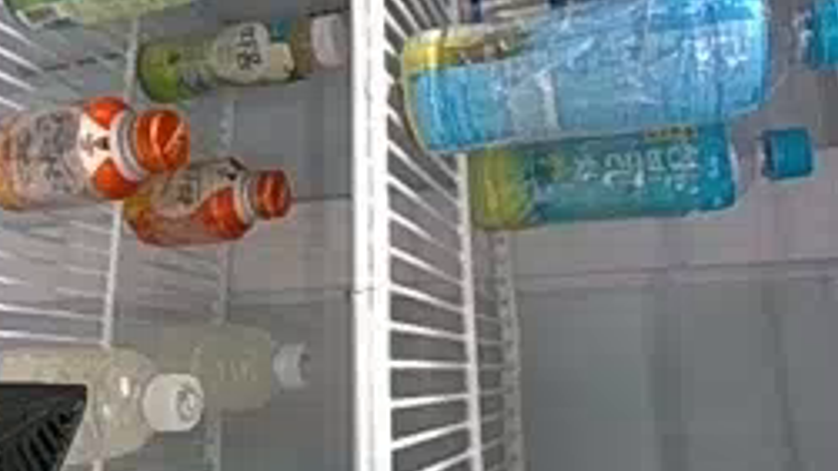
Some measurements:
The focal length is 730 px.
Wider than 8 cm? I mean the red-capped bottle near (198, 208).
no
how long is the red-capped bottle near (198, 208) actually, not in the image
13.5 cm
